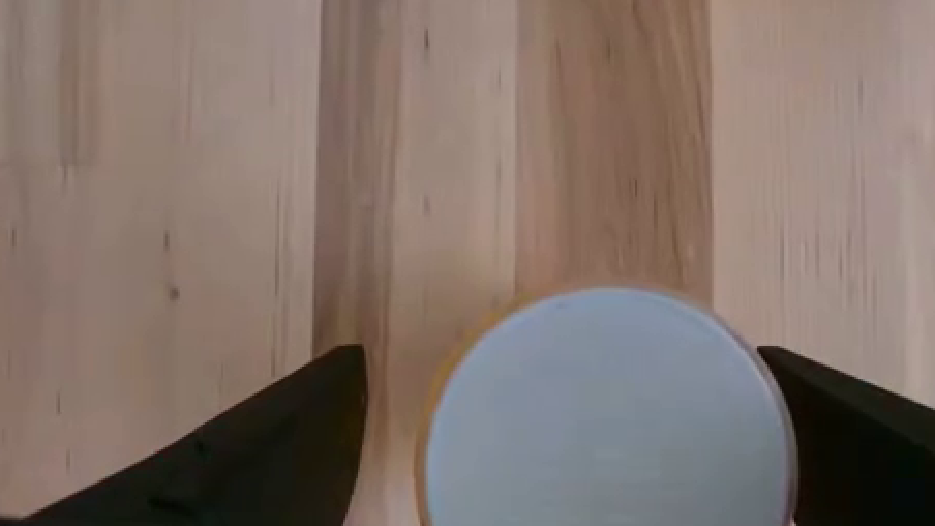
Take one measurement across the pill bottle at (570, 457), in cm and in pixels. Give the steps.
Physical size ≈ 4.6 cm
Edges: (420, 457), (795, 457)
Size in pixels = 795 − 420 = 375 px
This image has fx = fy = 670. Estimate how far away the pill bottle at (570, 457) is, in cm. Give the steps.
Depth = focal length × physical size / size in pixels = 670 × 4.6 / 375 = 8.2 cm
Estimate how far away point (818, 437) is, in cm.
8.7
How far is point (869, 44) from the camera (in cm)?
15.4
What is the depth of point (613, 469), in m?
0.080
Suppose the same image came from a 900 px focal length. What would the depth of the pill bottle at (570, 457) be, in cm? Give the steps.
Depth = focal length × physical size / size in pixels = 900 × 4.6 / 375 = 11.0 cm
